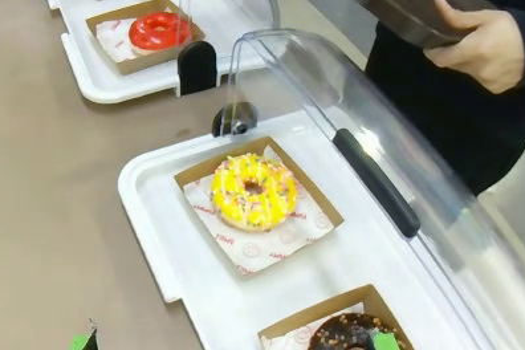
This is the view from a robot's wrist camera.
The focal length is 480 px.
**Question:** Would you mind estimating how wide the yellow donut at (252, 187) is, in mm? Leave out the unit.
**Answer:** 92

